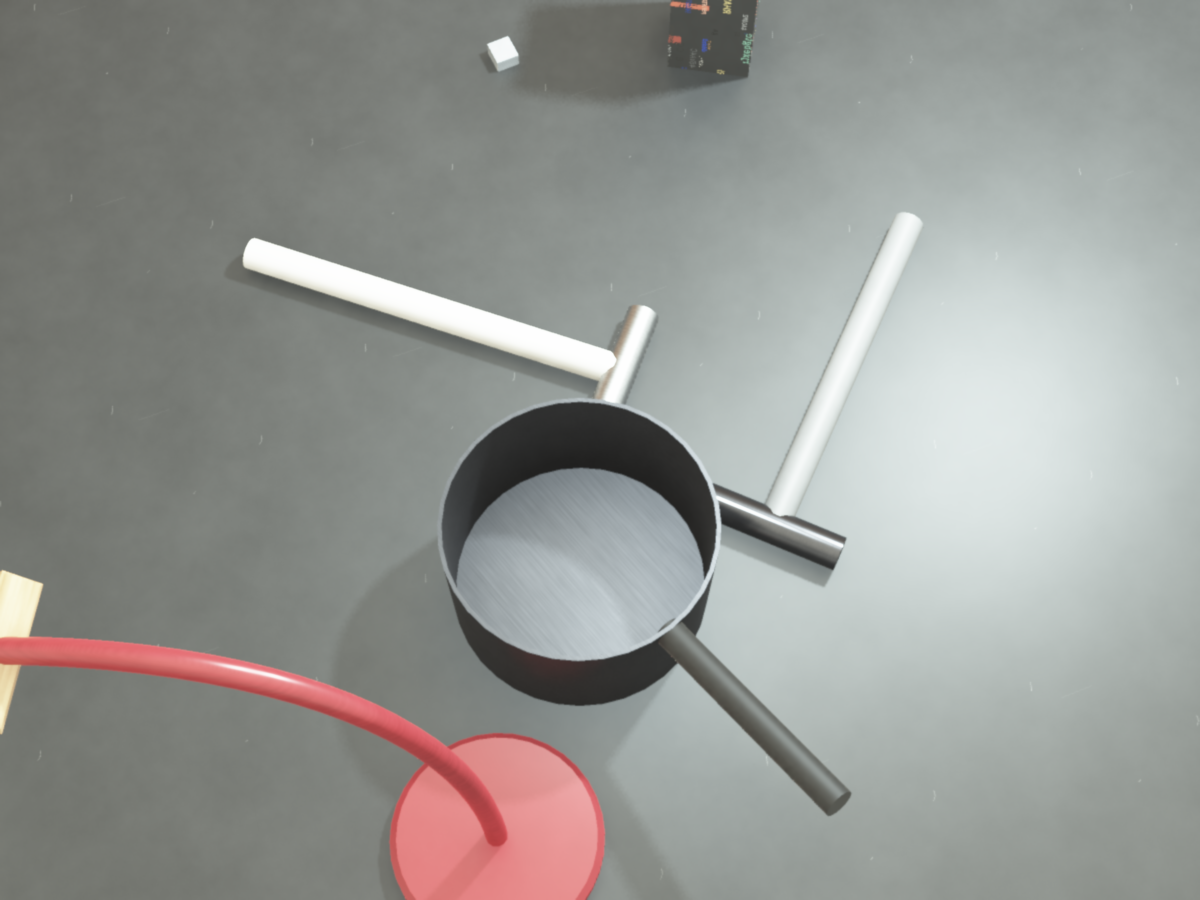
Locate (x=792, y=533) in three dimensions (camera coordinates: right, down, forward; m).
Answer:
(0.145, 0.063, 1.394)

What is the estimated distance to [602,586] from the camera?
139.9 cm

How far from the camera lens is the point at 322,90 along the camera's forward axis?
1595mm

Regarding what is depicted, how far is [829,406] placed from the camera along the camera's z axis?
144.0 cm

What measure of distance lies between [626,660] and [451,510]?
17.3 cm

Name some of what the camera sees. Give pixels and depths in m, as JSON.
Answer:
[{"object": "hammer", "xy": [824, 416], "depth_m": 1.436}]

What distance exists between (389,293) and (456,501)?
8.69 inches

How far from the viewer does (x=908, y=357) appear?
1486 mm

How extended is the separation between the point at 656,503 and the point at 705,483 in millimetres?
113

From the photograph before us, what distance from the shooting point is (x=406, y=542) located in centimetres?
141.8

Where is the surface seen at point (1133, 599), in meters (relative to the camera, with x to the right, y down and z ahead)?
(0.404, 0.113, 1.400)

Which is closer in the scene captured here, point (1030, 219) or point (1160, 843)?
point (1160, 843)

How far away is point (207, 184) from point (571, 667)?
1.840 ft

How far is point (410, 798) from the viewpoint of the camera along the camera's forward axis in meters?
1.317

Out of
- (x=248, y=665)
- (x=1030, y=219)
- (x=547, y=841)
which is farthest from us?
(x=1030, y=219)

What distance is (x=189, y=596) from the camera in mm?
1400

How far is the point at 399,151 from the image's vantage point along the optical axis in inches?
61.75

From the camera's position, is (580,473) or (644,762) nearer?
(644,762)
